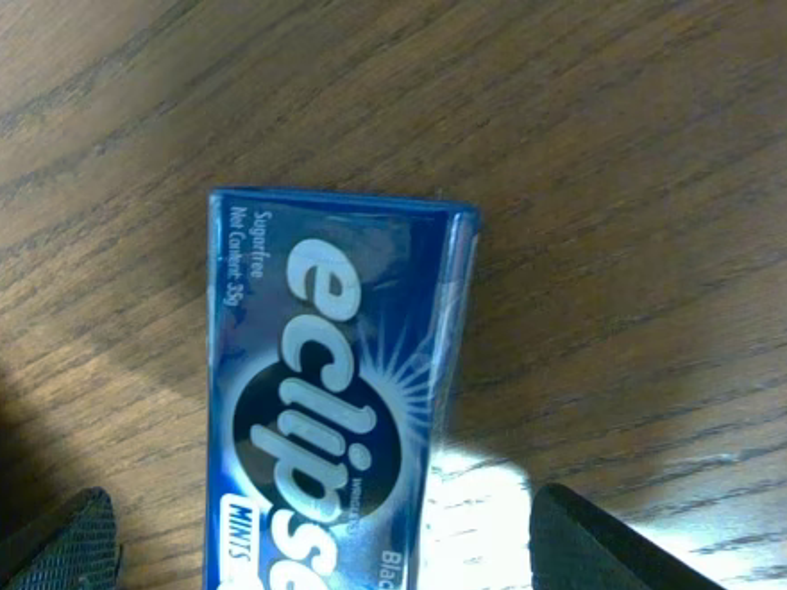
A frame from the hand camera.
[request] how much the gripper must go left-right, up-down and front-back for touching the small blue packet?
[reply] Right 3 millimetres, then up 44 millimetres, then forward 4 millimetres
